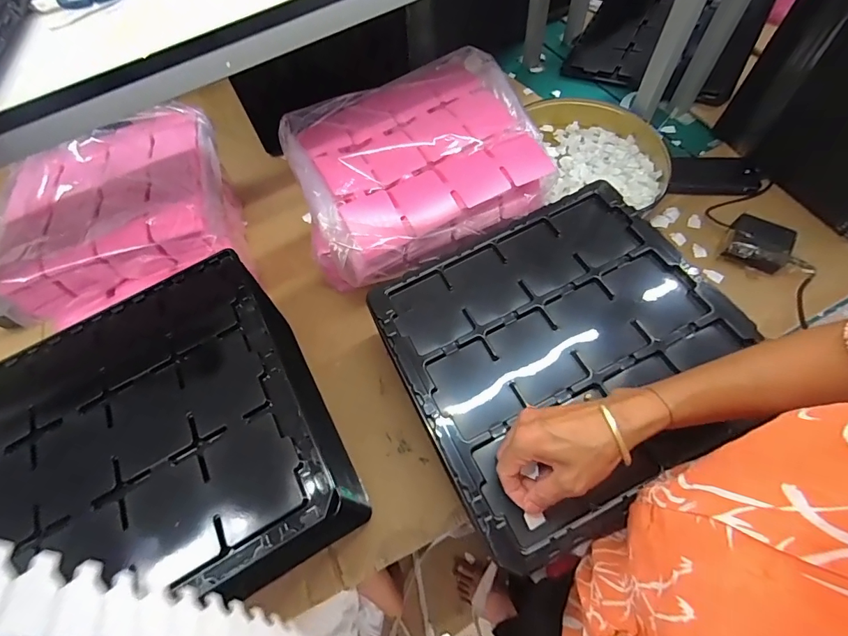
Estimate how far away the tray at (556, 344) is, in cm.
50.0
